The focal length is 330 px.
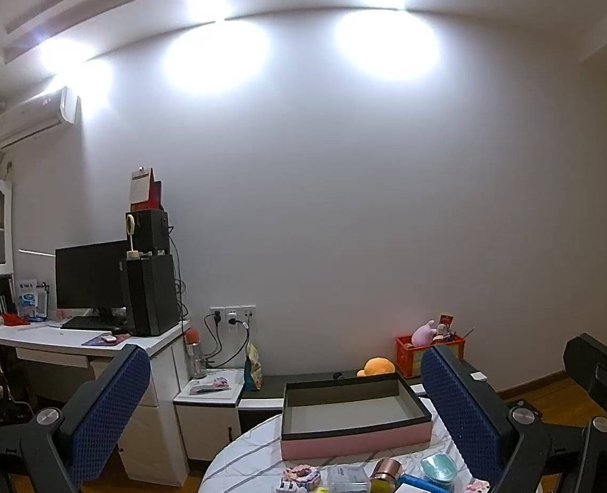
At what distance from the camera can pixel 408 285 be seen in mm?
1650

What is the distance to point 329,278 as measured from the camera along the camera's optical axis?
64.90 inches

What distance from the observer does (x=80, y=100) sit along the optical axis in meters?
1.679

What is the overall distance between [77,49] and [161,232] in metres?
1.545

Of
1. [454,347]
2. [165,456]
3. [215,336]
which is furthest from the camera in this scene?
[215,336]

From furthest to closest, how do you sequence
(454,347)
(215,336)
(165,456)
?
1. (215,336)
2. (454,347)
3. (165,456)

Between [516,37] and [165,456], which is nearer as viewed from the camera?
[165,456]

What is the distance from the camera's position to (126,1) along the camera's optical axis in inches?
50.02

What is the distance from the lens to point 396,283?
64.96 inches

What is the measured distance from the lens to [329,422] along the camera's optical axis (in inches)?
24.10

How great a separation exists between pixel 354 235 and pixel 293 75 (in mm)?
960

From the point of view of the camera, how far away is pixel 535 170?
166.3 centimetres

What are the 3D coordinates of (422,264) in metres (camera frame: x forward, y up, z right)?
(1.652, -0.091, 0.633)

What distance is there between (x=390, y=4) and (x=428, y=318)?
1.943 m

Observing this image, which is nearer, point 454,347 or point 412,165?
point 454,347

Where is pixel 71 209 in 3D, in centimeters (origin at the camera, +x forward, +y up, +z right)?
(166.6, 24.2, -145.0)

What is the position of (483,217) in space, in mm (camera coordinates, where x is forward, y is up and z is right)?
(1658, 168, 1026)

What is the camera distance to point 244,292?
164.8 centimetres

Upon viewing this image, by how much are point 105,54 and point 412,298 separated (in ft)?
8.285

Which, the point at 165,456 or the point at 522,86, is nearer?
the point at 165,456

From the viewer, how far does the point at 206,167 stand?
5.432ft

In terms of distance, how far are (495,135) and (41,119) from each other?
290.7cm

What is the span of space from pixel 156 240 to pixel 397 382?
1204 millimetres
